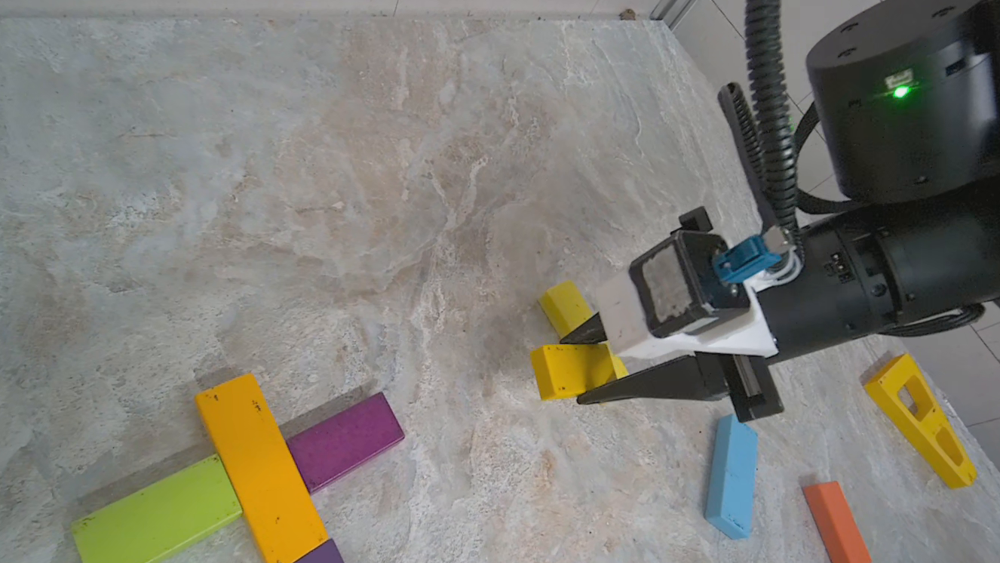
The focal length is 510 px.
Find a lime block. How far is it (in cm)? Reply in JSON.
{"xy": [154, 521], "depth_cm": 21.8}
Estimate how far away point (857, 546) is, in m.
0.39
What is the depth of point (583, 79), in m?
0.54
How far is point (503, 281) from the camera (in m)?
0.37
